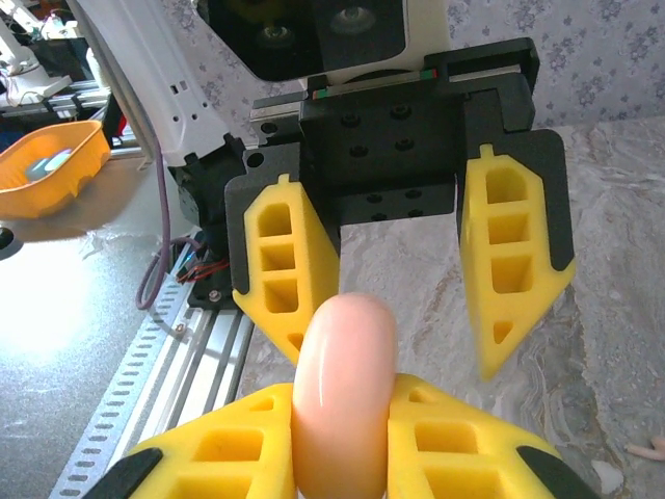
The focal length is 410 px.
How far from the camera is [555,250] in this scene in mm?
108

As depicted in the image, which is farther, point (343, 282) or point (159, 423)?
point (343, 282)

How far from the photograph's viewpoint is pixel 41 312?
50.4 cm

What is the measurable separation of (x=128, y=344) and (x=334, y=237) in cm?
37.8

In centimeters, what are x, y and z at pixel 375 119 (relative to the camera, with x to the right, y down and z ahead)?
(1.3, -4.2, 13.1)

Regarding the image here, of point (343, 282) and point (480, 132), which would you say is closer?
point (480, 132)

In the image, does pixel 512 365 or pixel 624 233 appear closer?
pixel 512 365

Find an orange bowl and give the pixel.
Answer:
(47, 166)

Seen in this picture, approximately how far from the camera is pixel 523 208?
0.111 metres

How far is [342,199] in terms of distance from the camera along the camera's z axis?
15.9 centimetres

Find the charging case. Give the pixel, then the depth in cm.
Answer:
[346,385], 7.6 cm

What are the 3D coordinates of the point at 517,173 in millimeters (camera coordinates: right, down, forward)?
(51, -21, 112)

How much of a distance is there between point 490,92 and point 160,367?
1.319 feet

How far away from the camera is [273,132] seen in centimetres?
14.1

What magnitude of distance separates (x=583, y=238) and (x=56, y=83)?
4.530 ft

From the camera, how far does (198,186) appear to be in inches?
16.52

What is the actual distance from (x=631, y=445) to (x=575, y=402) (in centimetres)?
4.2

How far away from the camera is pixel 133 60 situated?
1.148 ft

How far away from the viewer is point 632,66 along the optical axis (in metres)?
0.631
